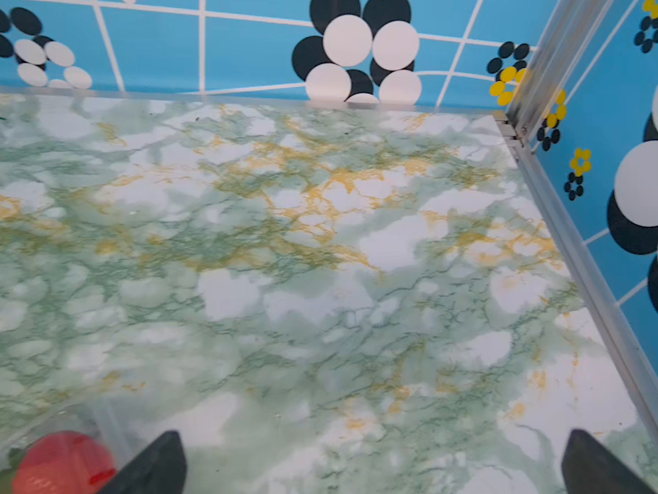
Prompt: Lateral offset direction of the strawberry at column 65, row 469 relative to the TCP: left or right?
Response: left

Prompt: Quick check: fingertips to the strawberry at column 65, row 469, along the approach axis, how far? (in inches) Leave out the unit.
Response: 2.3

